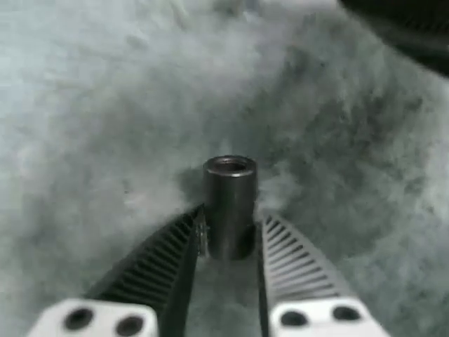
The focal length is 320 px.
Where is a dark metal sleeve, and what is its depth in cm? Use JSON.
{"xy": [230, 203], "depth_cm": 11.2}
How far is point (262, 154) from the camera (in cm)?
13.2
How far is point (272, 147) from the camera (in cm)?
13.2
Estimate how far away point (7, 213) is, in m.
0.150
